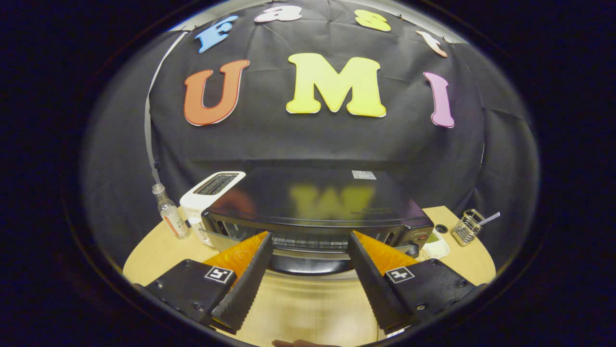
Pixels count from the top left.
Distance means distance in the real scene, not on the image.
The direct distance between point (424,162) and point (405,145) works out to 144 mm.
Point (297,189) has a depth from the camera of 273 mm.
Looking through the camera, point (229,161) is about 541 mm away.
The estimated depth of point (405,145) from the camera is 527 mm.
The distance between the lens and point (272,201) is 232 mm.
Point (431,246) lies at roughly 296 mm from the camera.
